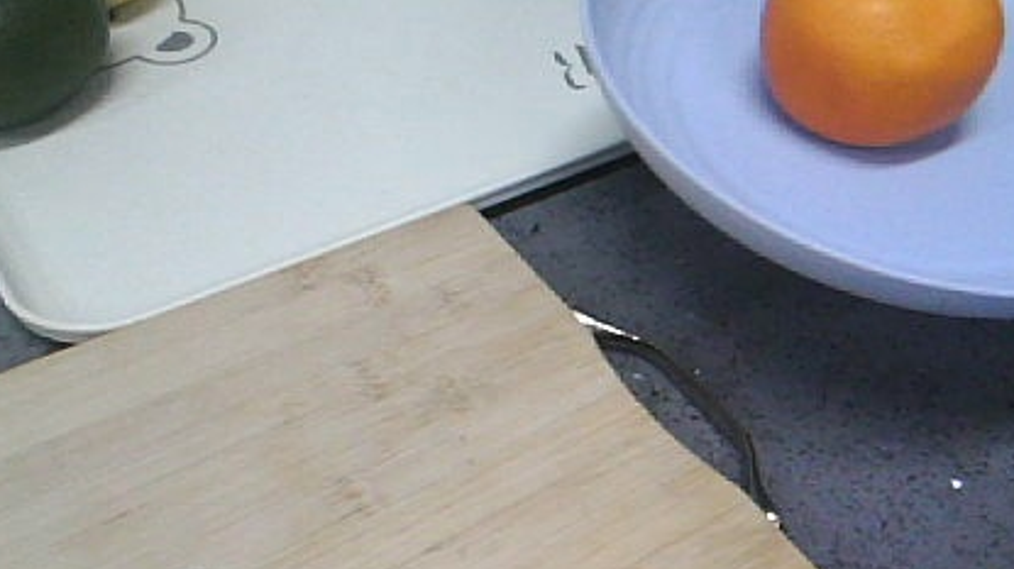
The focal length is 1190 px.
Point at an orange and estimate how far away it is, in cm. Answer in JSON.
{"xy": [883, 20], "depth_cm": 36.6}
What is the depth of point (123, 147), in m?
0.462
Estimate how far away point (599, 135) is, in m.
0.486
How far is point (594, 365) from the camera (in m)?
0.383
